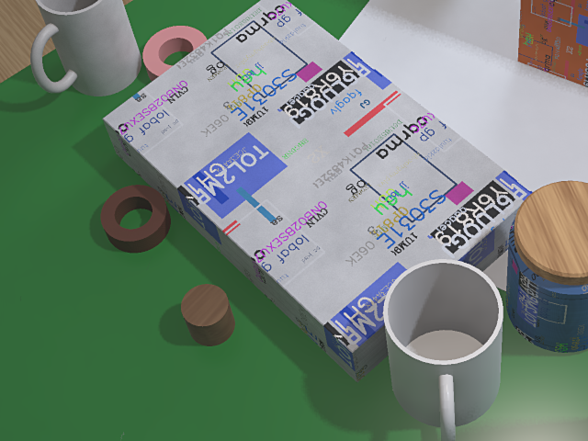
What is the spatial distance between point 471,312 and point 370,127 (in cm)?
18.3

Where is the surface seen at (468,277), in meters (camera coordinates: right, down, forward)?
(0.124, 0.041, 0.922)

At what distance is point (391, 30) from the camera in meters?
1.171

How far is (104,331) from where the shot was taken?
1041 mm

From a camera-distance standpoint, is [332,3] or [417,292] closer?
[417,292]

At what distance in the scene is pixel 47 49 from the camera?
236.6 centimetres

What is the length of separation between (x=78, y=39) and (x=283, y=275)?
28.7 cm

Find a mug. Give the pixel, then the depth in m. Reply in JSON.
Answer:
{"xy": [444, 329], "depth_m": 1.001}

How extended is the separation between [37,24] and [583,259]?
1699 millimetres

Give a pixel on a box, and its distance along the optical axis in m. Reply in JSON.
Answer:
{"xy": [313, 174], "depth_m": 1.034}

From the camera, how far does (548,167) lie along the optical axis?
1074 millimetres

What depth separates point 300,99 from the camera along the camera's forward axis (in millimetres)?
1075

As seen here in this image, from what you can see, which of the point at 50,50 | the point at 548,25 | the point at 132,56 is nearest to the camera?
the point at 548,25

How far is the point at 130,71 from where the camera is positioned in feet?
3.816

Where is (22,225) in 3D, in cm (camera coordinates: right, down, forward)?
(-23.1, 0.4, 110.5)

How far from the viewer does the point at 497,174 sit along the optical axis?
1.014m

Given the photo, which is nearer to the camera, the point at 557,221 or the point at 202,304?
the point at 557,221

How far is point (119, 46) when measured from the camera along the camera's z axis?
1.132 m

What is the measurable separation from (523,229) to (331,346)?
0.576ft
